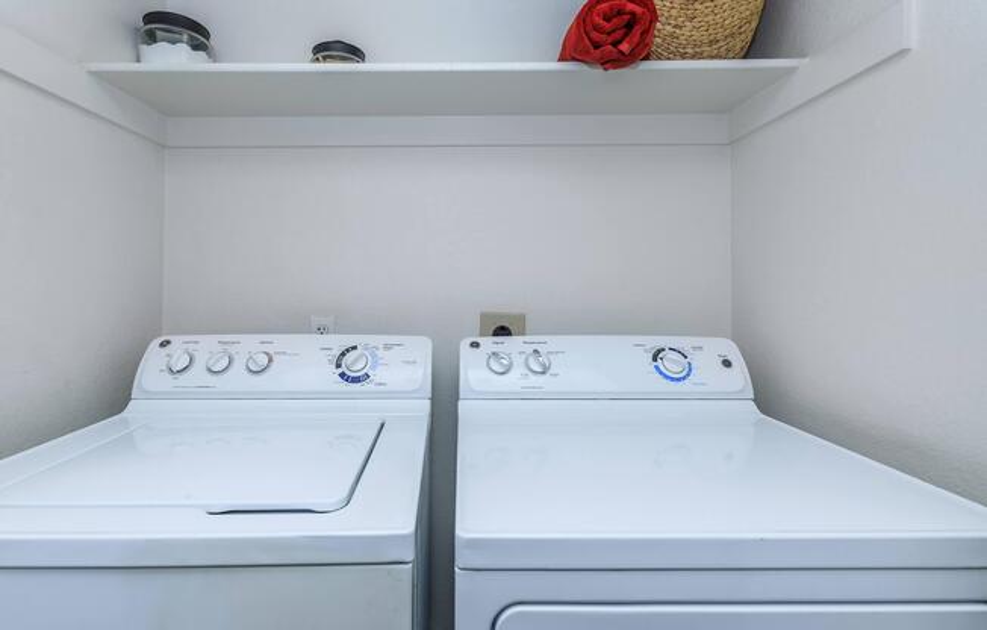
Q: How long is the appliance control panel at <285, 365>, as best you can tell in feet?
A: 2.1
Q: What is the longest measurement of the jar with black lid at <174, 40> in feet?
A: 0.6
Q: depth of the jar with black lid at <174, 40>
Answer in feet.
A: 4.6
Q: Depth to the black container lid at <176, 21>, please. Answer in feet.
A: 4.5
